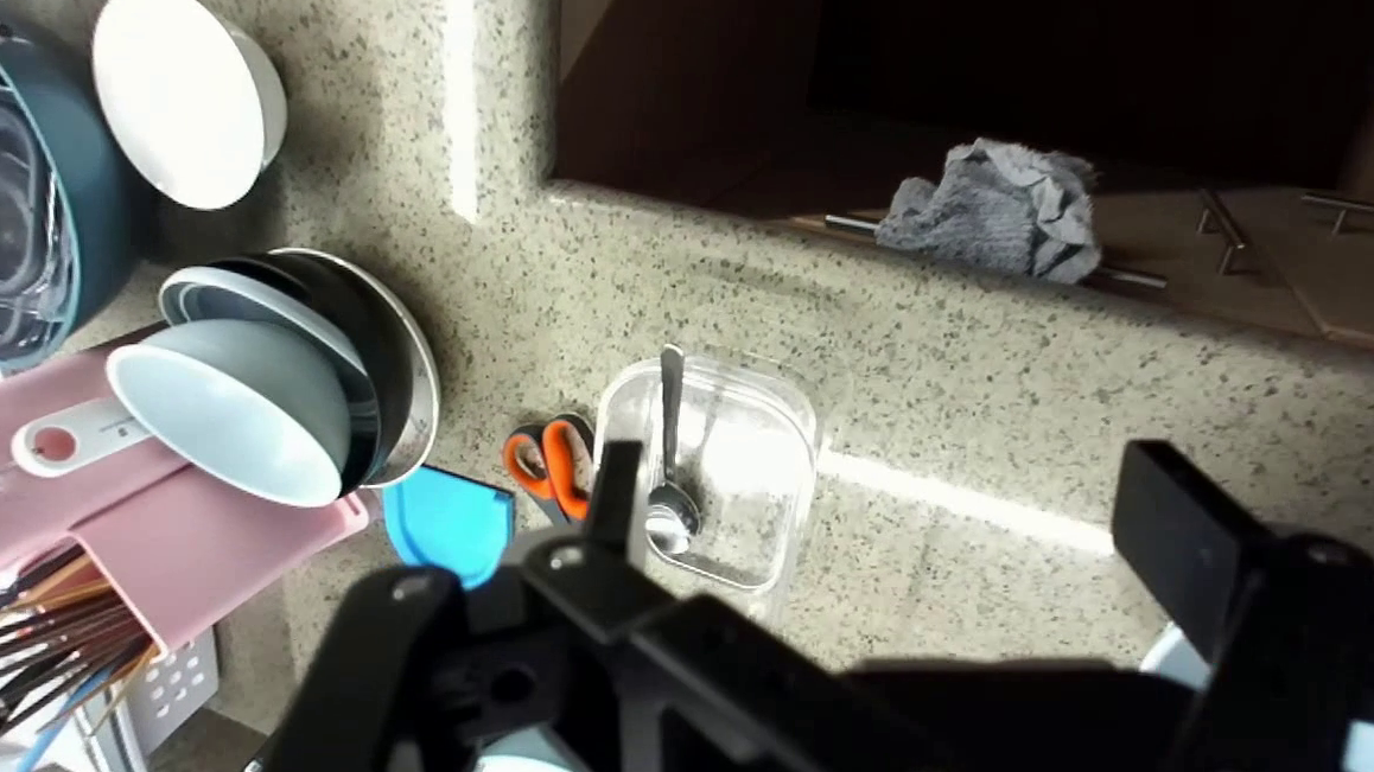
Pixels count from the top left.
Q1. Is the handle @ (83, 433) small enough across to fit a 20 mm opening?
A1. no

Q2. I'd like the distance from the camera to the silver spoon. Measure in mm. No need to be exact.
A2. 558 mm

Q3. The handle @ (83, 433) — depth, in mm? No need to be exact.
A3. 540 mm

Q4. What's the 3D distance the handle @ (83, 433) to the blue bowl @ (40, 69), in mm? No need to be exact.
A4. 224 mm

